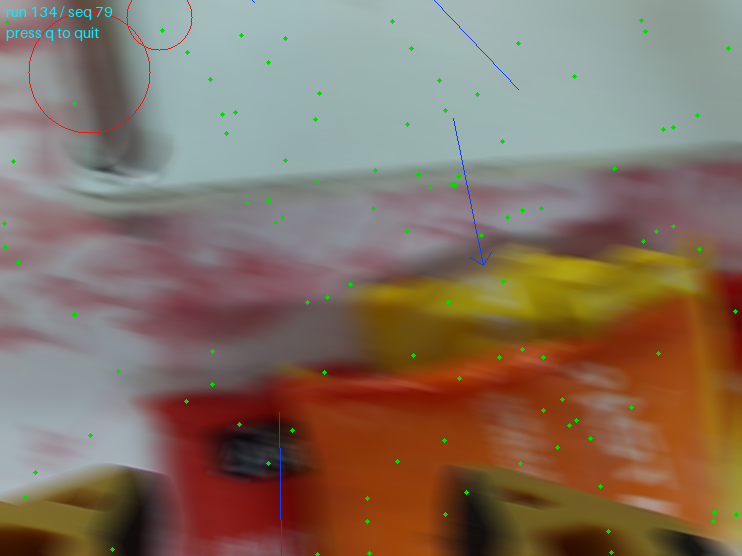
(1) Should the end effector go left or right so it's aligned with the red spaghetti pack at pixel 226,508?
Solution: left
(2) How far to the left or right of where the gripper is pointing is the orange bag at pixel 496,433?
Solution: right by 2.8 inches
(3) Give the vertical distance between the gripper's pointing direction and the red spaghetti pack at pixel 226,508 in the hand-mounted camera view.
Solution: down by 4.6 inches
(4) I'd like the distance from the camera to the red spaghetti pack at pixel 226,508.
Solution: 8.2 inches
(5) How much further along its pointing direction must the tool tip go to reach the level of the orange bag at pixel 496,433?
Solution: 2.6 inches
